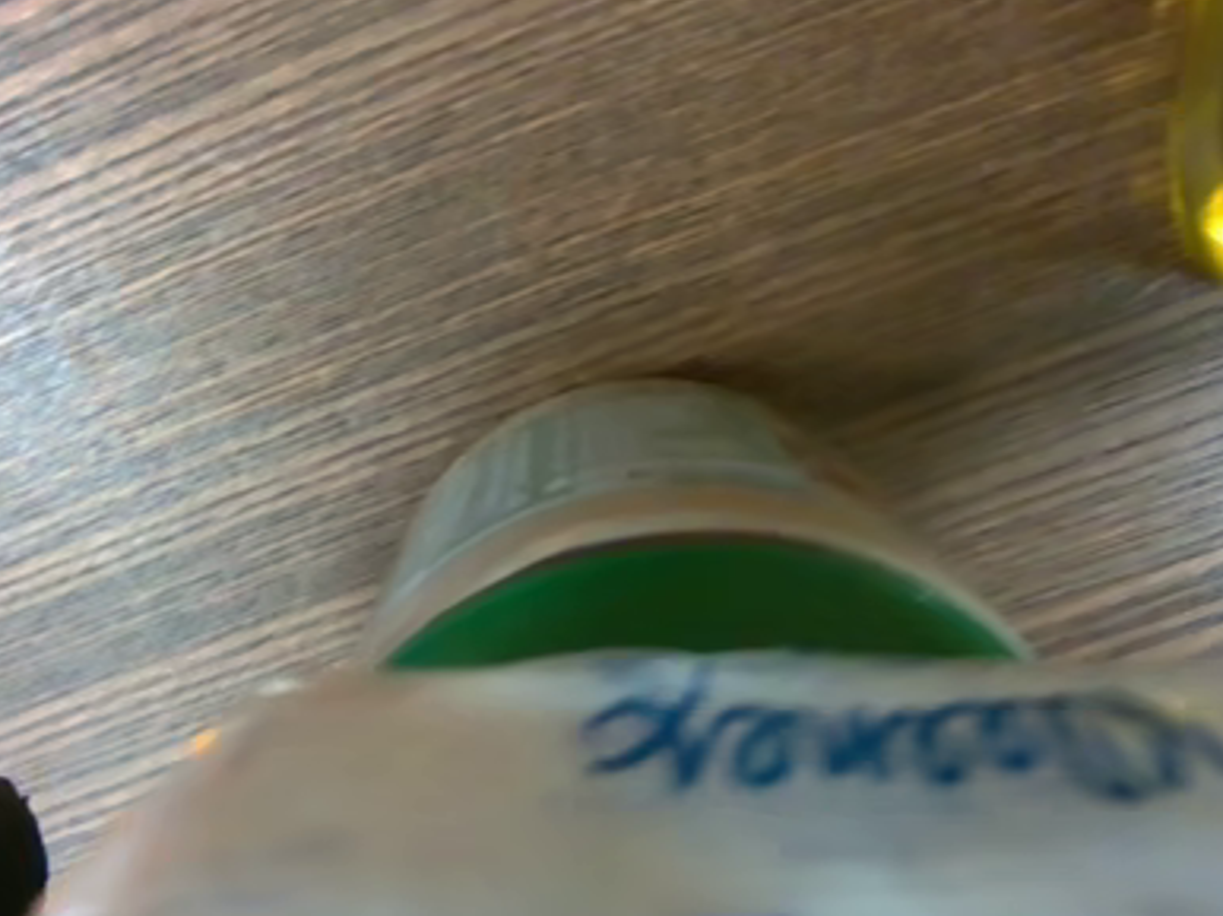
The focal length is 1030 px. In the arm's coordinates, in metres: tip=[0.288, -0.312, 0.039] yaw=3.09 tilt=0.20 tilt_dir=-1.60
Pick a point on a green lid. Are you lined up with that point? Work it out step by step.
Green lid: at (736, 594)
Where the gripper would land: (573, 626)
Gap right in the image ~ 0.013 m
Gap up in the image ~ 0.029 m
Image right, in the arm's axes = (cos(yaw), sin(yaw)) = (cos(3.09), sin(3.09)) = (-0.999, 0.052)
Image up, in the arm's axes = (-sin(yaw), cos(yaw)) = (-0.052, -0.999)
Move = gap right * image right + gap up * image up = 0.013 * (-0.999, 0.052) + 0.029 * (-0.052, -0.999) = (-0.014, -0.028) m
New position = tip + move = (0.288, -0.312) + (-0.014, -0.028) = (0.274, -0.340) m
Length of the move = sqrt((-0.014)**2 + (-0.028)**2) = 0.031 m
Lined up (within 0.02 m)? 0.031 >= 0.02, so no
